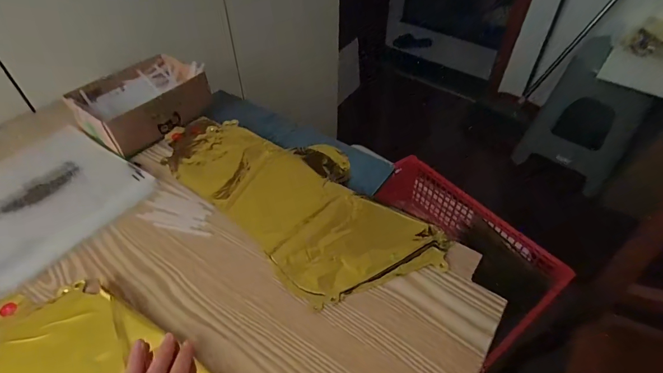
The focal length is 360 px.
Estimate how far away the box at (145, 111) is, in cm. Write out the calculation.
Endpoints: (79, 127), (205, 73)
Actual span ≈ 22.9 cm
Span in pixels = √((205 − 79)² + (127 − 73)²) = 137 px
Depth = focal length × actual span ÷ span in pixels = 360 × 22.9 ÷ 137 = 60.2 cm
